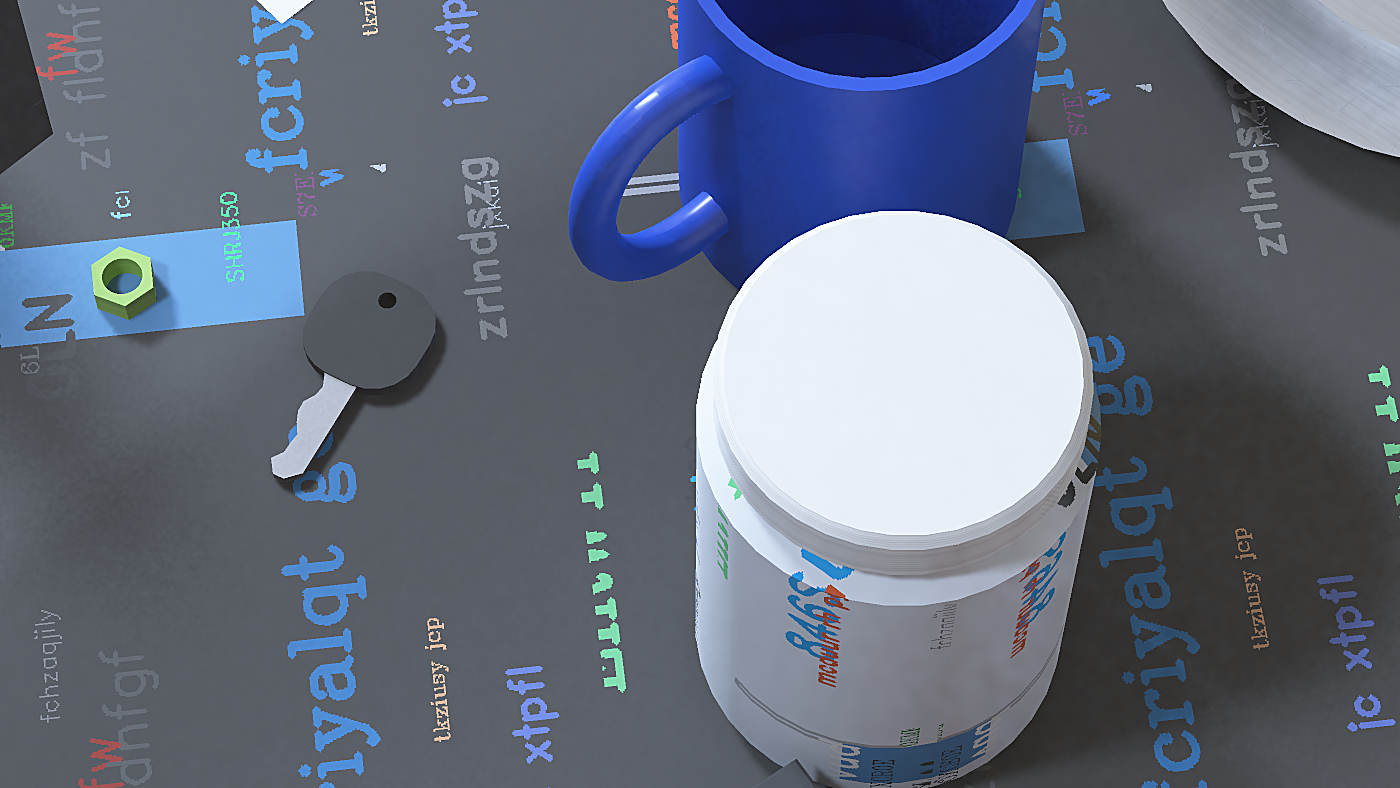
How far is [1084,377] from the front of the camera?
2.494 feet

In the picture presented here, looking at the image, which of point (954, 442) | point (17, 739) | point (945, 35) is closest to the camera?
point (954, 442)

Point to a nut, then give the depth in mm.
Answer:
(119,266), 903 mm

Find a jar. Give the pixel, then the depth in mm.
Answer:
(891, 498), 749 mm

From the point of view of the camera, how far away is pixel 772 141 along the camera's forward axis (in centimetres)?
83.9

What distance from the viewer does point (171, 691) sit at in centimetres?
86.2

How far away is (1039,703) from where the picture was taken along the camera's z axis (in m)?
0.85

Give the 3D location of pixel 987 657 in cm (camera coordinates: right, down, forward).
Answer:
(5.5, 5.0, 79.4)

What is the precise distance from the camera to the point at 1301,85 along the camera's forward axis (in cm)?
91.2

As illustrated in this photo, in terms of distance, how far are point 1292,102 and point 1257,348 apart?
0.06m

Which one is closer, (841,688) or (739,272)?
(841,688)

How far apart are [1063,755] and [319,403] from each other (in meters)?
0.18

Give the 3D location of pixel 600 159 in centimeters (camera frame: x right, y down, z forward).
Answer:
(-2.0, -4.7, 82.9)

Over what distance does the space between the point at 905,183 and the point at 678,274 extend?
7.7 cm

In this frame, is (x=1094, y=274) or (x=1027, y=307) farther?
(x=1094, y=274)

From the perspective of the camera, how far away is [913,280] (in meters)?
0.77

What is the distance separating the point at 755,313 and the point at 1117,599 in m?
0.14

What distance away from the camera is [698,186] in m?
0.89

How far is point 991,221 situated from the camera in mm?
889
